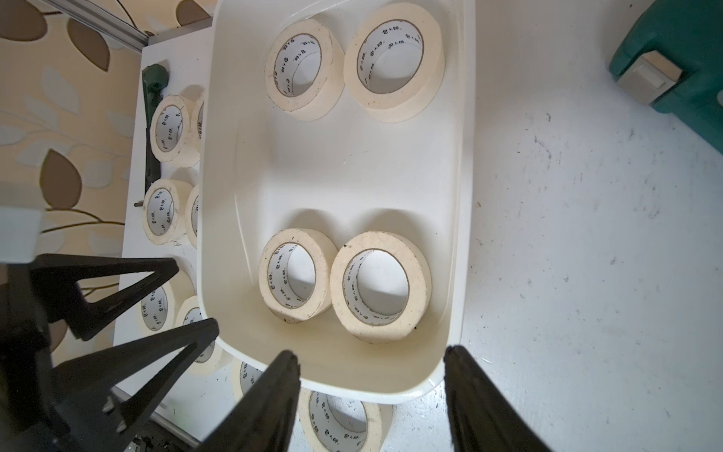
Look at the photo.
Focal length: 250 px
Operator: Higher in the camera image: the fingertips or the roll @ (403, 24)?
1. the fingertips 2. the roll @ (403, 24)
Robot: 2
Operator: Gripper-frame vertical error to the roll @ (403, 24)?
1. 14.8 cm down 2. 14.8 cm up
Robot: 2
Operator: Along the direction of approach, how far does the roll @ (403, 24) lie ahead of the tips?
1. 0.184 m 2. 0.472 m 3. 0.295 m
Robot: 3
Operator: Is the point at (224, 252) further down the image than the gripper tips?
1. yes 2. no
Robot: 2
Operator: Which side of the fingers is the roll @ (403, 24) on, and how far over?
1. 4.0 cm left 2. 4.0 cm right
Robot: 2
